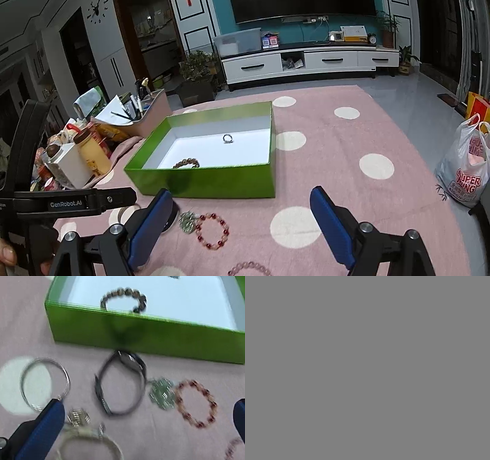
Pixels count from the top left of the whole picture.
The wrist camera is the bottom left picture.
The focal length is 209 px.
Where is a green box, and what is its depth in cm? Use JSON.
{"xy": [155, 332], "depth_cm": 22.2}
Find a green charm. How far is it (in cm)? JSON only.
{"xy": [162, 393], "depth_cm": 23.5}
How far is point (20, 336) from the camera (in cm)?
23.4
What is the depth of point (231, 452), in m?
0.218
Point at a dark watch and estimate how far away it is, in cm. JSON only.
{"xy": [119, 383], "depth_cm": 23.7}
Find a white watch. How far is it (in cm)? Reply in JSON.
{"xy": [90, 459], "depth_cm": 18.3}
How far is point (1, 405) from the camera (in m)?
0.184
